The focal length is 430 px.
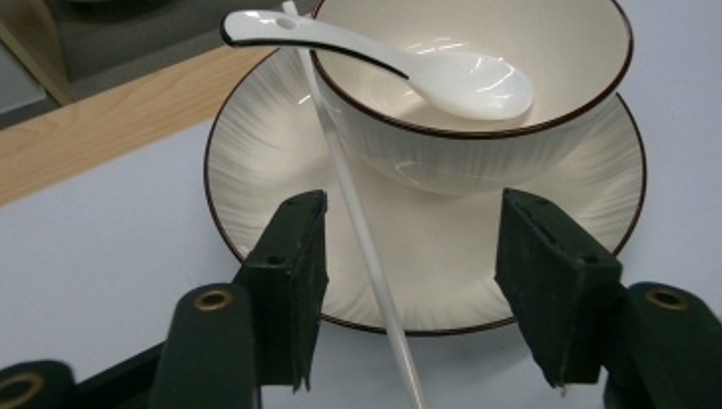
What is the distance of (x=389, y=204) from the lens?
0.188 metres

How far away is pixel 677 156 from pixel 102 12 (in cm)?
177.6

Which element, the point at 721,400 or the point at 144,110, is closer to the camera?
the point at 721,400

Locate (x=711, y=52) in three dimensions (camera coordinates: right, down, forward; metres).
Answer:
(0.198, -0.086, 0.238)

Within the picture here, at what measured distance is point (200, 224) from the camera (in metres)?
0.200

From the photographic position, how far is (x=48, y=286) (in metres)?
0.187

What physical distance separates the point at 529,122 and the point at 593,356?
0.133 meters

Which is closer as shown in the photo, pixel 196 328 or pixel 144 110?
pixel 196 328

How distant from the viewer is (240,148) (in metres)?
0.194

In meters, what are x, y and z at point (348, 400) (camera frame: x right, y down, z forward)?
(-0.004, 0.068, 0.151)

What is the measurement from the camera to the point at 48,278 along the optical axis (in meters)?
0.190

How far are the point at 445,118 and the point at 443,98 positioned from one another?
1.0cm

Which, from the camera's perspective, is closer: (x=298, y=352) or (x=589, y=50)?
(x=298, y=352)

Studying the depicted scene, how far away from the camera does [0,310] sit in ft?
0.599

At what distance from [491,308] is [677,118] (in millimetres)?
153

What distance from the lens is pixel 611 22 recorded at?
0.494ft

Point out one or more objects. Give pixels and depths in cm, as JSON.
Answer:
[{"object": "bowl", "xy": [475, 150], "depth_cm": 12.6}, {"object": "white chopstick", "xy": [371, 260], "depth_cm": 14.2}, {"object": "ceramic spoon", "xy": [445, 72], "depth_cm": 18.5}, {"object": "saucer", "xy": [268, 150], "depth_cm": 20.4}]

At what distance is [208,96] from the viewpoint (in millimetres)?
283
